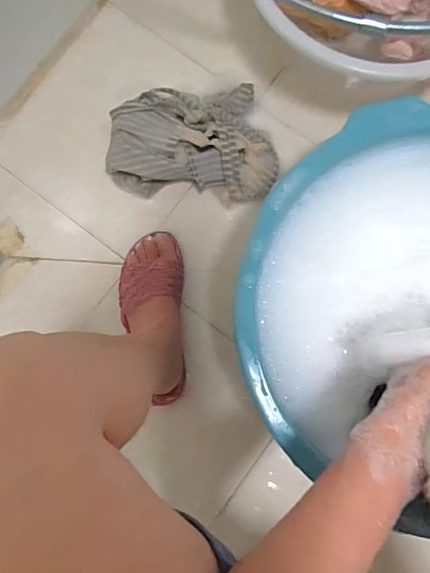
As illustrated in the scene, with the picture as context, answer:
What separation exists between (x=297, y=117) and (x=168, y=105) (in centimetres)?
19.0

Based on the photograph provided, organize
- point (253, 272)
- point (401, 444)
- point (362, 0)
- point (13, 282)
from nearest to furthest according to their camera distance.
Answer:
point (401, 444), point (253, 272), point (362, 0), point (13, 282)

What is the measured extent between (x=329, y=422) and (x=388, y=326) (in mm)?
111

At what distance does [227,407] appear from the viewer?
592mm

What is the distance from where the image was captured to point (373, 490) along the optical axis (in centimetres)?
28.2

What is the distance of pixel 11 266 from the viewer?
616mm

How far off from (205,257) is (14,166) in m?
0.30

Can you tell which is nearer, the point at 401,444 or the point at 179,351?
the point at 401,444

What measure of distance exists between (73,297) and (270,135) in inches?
13.99

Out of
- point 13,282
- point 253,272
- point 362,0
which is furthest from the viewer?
point 13,282

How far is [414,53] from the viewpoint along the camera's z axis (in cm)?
54.1

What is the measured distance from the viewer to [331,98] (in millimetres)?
629

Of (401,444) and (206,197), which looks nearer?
(401,444)

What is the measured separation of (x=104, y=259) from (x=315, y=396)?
34.7 centimetres

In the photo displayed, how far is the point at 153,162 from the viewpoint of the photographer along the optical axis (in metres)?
0.56

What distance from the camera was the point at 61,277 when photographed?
611mm

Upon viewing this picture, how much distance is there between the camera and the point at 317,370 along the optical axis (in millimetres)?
428

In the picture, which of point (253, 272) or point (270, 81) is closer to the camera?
point (253, 272)

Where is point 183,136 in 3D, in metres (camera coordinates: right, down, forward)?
(-0.040, -0.191, 0.553)

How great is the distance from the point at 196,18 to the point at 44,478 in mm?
663

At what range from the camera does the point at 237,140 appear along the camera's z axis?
0.59m

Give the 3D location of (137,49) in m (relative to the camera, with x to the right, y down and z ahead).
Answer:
(-0.114, -0.349, 0.640)

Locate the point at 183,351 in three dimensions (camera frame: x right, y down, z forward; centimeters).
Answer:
(-4.2, 8.8, 58.6)
